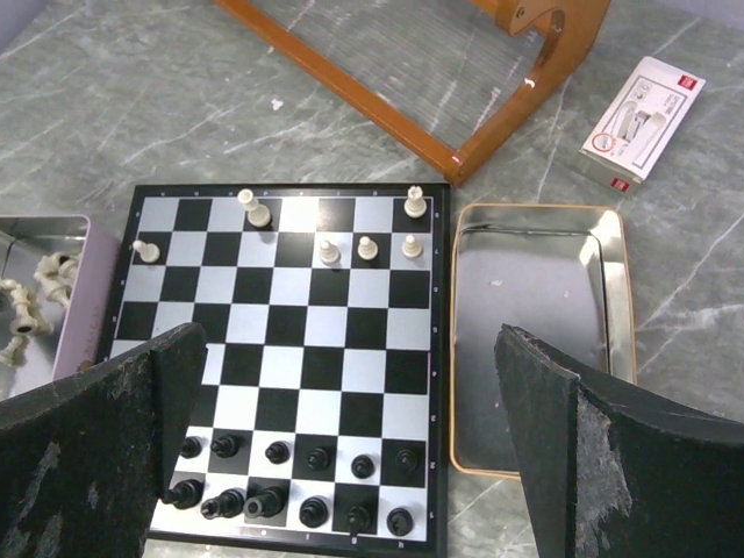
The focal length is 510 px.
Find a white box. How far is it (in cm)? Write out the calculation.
Pixel: (628, 140)
Edges: (601, 183), (673, 66)
Size in pixels = √((673 − 601)² + (183 − 66)²) = 137 px
True size ≈ 11.4 cm
Depth = focal length × true size / size in pixels = 510 × 11.4 / 137 = 42.4 cm
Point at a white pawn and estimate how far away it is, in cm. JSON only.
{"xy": [415, 206], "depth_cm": 40.5}
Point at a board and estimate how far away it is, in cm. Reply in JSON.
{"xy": [327, 378], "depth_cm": 37.7}
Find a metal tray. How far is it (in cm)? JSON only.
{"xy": [538, 262], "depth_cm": 40.2}
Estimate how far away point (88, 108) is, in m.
0.512
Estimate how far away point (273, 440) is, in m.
0.367
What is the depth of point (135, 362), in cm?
10.8
